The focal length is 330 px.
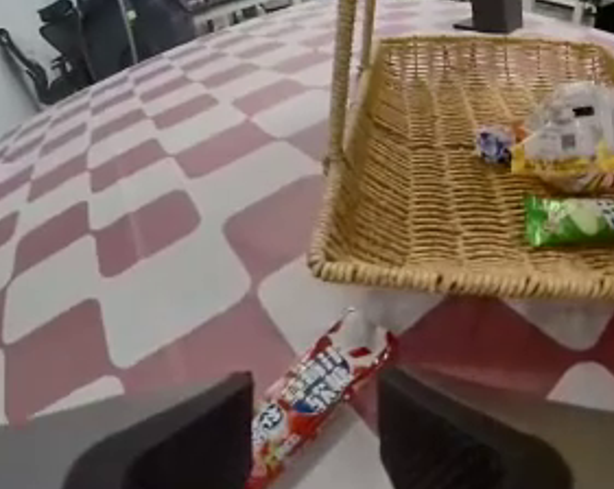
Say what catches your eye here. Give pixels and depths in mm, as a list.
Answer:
- red-and-white candy bar [333, 367]: 134 mm

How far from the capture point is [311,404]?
0.409 ft

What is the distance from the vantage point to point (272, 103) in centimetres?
34.1

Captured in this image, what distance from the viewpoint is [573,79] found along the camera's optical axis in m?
0.216

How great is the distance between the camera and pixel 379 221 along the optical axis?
155mm

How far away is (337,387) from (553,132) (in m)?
0.154

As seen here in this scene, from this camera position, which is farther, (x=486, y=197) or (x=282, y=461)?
(x=486, y=197)

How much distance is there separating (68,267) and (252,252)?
151 millimetres

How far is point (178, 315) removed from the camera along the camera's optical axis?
17.8 centimetres

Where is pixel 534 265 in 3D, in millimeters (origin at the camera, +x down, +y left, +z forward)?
(11, -99, 128)

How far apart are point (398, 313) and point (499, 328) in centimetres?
4.8

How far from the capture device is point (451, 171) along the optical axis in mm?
184

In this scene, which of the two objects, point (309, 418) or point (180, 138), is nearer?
point (309, 418)

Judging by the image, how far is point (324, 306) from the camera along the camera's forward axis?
0.550 feet

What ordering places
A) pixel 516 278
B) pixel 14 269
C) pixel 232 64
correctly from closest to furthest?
pixel 516 278 < pixel 14 269 < pixel 232 64

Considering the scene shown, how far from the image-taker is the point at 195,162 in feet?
0.935

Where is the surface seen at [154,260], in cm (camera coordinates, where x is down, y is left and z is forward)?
(1.2, 10.3, 21.0)

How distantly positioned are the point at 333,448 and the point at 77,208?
0.297 meters
